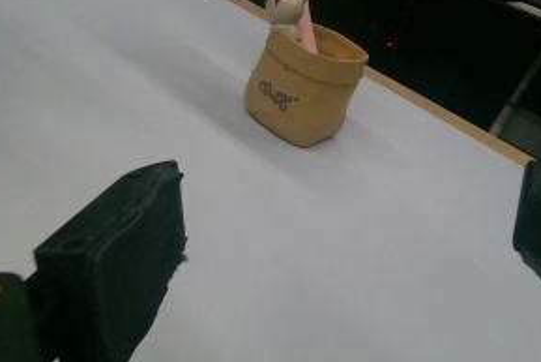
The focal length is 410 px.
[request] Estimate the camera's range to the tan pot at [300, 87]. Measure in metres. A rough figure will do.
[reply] approximately 0.30 m
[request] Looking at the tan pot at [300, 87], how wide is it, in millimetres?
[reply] approximately 75 mm
